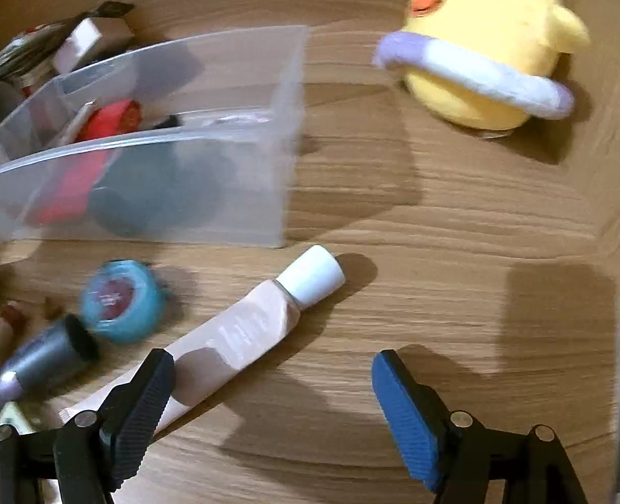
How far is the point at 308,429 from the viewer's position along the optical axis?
0.355 ft

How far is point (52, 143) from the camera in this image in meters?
0.220

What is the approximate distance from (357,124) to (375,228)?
108 mm

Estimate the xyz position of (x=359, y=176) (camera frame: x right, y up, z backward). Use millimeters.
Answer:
(31, 47, -194)

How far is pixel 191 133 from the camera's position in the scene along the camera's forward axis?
0.335 feet

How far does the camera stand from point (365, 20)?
0.880 ft

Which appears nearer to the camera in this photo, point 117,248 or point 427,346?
point 427,346

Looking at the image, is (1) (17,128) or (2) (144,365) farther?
(1) (17,128)

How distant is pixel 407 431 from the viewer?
0.077 m

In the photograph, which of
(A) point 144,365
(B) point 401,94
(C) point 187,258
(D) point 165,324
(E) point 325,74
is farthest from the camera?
(E) point 325,74

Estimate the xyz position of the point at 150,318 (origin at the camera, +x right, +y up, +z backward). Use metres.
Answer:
(-0.072, -0.030, -0.128)

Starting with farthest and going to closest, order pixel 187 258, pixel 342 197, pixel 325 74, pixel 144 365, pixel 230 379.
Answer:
pixel 325 74 → pixel 342 197 → pixel 187 258 → pixel 230 379 → pixel 144 365

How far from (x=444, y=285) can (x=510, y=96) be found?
0.121 metres

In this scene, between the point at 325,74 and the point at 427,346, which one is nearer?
the point at 427,346

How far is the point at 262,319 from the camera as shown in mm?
119

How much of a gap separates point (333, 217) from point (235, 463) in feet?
0.428

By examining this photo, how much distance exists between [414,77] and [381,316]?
0.178 meters

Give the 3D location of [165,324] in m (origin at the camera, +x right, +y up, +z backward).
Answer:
(-0.068, -0.034, -0.136)

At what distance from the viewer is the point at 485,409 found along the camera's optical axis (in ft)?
0.356

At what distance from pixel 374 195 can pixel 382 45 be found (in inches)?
4.99

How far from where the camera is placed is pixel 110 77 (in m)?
0.214

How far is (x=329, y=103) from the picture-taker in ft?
0.839

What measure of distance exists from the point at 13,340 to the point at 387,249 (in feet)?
0.746
